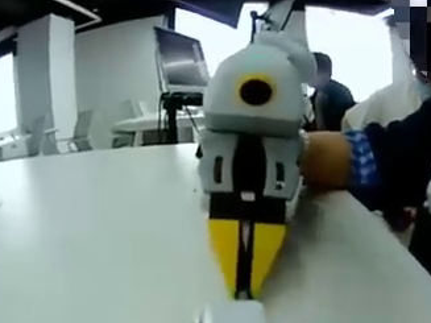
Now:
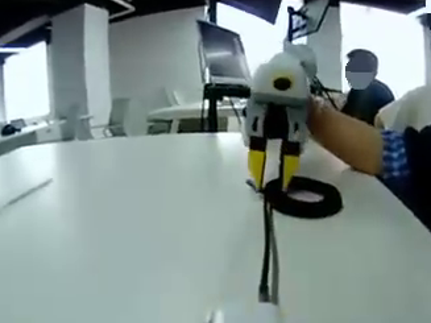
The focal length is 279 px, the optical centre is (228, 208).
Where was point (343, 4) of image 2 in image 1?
[309, 8]
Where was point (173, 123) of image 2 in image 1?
[136, 135]
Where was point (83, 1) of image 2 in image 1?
[49, 12]
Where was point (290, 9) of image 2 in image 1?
[253, 14]
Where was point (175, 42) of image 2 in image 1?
[140, 52]
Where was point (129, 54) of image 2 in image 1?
[94, 65]
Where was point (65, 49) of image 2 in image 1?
[31, 61]
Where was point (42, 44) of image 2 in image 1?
[9, 56]
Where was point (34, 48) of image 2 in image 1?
[1, 60]
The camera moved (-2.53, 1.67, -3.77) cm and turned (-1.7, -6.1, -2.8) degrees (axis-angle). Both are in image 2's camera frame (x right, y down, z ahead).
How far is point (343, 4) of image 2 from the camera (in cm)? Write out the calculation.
In image 1: (309, 8)
Lens distortion: too large to triangulate
Estimated depth ≈ 367.8 cm
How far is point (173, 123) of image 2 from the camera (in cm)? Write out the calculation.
In image 1: (136, 135)
Lens distortion: too large to triangulate
Estimated depth ≈ 234.3 cm
